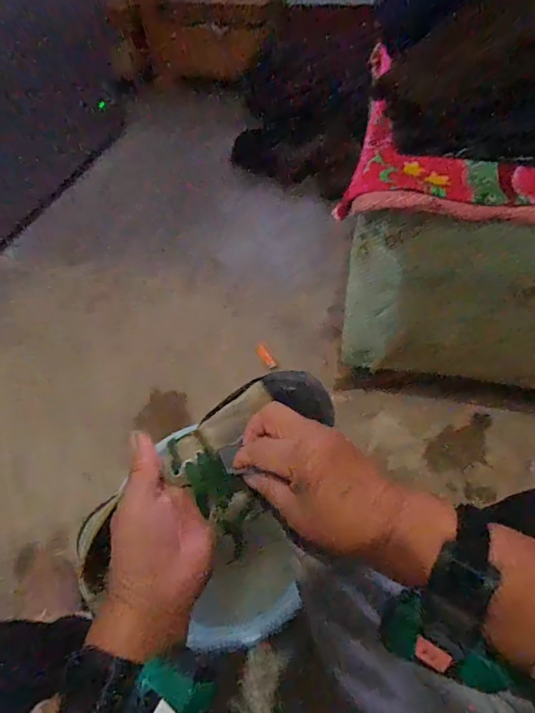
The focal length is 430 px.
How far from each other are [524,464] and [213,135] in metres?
0.944

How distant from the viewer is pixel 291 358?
1.098 m

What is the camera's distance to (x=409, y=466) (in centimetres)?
83.7

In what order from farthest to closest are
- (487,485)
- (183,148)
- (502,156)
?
(183,148)
(487,485)
(502,156)

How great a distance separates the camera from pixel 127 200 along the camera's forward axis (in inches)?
39.07

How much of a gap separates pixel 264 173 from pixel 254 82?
179mm

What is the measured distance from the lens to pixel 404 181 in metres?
0.577

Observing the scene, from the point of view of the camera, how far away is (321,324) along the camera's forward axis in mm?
1061

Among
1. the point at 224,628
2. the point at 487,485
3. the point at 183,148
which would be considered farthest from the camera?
the point at 183,148

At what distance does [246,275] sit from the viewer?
3.541ft

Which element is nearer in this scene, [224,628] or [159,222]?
[224,628]

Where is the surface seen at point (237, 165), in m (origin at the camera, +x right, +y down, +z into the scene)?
(-0.068, -0.439, 0.986)

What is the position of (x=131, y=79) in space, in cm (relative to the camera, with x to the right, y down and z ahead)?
(-28.2, -57.5, 89.4)

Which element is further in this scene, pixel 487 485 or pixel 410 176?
pixel 487 485

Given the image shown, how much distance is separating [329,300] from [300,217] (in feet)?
0.674

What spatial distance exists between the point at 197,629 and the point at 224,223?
0.912 m

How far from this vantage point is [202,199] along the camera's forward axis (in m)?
1.021

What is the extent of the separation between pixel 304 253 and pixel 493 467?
61.3 centimetres

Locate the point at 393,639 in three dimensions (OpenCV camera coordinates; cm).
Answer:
(8.2, 18.4, 28.0)

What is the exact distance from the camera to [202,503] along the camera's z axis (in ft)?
1.108

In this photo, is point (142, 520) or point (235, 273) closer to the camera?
point (142, 520)

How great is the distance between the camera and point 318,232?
1000 mm

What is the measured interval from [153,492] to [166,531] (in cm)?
2.9
